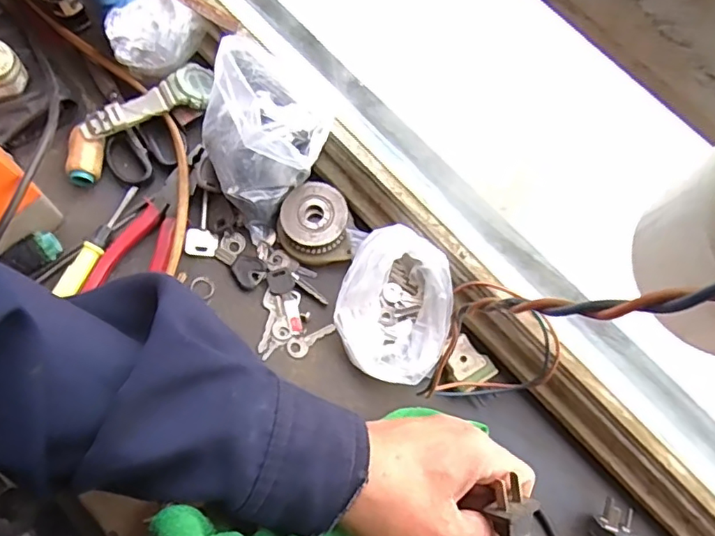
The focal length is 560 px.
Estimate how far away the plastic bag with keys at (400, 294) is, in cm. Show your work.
Edge pixels: (394, 224), (394, 384)
Actual size: about 13.0 cm
Size in the image = 384 - 224 = 160 px
Depth = focal length * actual size / size in the image = 560 * 13.0 / 160 = 45.5 cm
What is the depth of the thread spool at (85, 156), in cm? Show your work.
Edge pixels: (85, 128), (79, 186)
Actual size: about 5.1 cm
Size in the image = sqrt((85 - 79)^2 + (186 - 128)^2) = 58 px
Depth = focal length * actual size / size in the image = 560 * 5.1 / 58 = 49.2 cm
